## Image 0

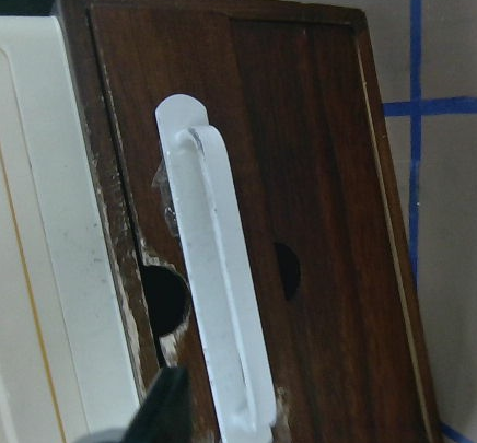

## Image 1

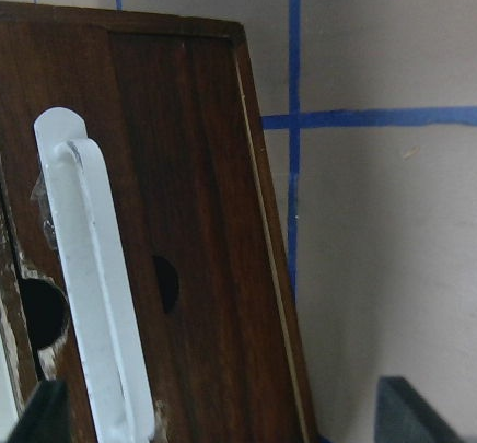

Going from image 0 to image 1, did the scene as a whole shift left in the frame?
yes
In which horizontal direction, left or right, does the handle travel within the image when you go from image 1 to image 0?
right
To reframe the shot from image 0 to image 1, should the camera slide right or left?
right
